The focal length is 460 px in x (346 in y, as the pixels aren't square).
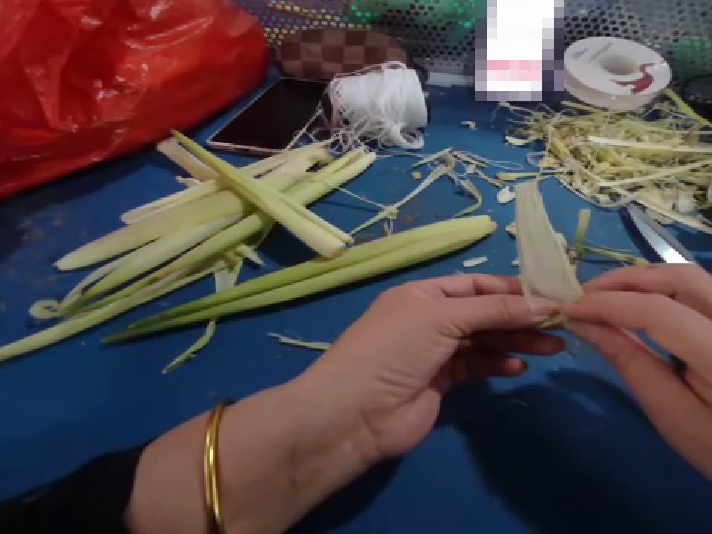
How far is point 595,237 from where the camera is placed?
1.114ft

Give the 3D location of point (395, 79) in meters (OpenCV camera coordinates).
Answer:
(0.033, -0.223, 0.384)

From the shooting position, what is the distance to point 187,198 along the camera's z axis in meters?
0.368

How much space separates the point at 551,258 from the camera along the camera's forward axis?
0.215m

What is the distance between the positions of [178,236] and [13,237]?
0.134 meters

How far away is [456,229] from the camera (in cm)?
33.1

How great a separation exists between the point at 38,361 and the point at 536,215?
0.976 ft

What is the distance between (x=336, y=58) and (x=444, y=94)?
0.432ft

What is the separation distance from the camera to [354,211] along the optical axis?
37.8cm

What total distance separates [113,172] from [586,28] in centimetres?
51.7

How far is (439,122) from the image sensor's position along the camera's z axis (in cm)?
44.8

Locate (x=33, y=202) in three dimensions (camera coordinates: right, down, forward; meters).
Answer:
(-0.255, -0.074, 0.415)

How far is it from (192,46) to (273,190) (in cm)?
19.1

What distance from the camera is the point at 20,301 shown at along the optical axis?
348mm

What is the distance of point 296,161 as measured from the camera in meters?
0.394

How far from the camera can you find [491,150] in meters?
0.416

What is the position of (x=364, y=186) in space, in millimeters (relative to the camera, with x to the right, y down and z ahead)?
(7, -91, 394)
